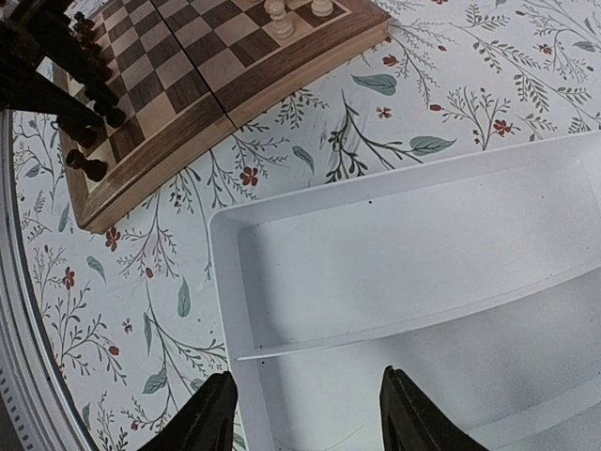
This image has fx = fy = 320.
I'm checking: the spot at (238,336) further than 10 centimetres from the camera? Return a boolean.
True
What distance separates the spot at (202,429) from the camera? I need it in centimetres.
6.7
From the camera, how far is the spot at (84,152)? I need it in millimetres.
219
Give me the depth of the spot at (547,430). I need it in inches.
5.3
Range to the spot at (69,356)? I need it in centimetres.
20.7
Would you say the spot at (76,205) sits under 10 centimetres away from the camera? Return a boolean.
False
